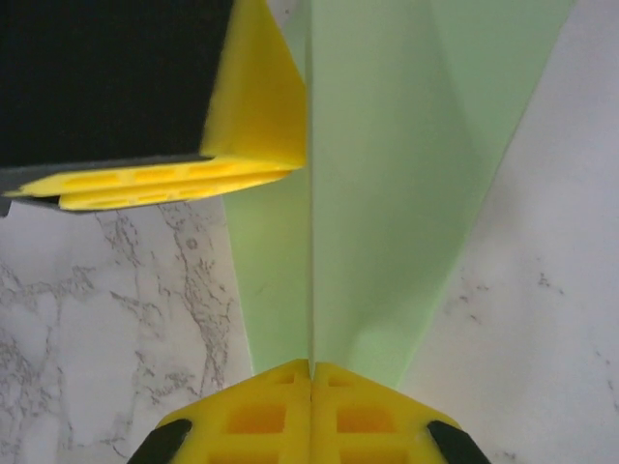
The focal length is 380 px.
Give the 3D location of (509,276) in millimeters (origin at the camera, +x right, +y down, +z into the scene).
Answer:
(51, 11, 97)

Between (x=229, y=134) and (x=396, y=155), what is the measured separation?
0.06 meters

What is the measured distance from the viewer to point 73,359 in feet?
0.49

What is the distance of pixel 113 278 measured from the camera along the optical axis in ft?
0.50

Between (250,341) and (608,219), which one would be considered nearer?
(608,219)

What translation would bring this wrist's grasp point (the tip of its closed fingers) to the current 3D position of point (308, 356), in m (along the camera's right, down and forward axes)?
(-0.001, 0.000, 0.019)

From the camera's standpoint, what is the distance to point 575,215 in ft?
0.31

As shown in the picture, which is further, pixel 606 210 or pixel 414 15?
pixel 414 15

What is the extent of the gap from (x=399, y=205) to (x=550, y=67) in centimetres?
5.8

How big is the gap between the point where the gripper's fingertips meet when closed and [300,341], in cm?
2.2

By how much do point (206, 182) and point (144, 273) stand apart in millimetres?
71

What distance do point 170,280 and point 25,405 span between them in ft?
0.27

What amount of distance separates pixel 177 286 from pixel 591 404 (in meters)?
0.12

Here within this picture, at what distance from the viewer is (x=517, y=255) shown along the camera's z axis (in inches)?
3.85

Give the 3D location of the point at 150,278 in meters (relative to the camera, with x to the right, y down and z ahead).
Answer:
(-0.061, 0.017, 0.145)

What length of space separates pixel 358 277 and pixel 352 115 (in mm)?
54

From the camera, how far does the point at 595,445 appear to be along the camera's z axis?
0.268 feet

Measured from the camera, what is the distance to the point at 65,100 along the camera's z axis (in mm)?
57

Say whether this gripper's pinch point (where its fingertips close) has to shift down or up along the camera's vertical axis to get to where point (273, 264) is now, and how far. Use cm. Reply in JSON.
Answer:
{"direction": "up", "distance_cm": 2.6}

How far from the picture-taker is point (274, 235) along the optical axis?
0.422ft

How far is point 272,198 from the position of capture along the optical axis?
5.22 inches

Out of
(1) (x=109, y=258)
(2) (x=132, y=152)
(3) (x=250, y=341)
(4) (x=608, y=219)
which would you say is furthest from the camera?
(1) (x=109, y=258)

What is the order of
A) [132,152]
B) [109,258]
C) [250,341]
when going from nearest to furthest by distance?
[132,152], [250,341], [109,258]

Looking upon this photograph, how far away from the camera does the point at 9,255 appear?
0.18 metres

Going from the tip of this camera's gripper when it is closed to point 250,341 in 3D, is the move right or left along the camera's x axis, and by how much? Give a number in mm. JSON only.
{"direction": "left", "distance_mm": 19}

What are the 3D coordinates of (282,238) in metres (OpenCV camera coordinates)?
(-0.009, 0.001, 0.127)

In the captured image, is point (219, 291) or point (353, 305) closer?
point (353, 305)
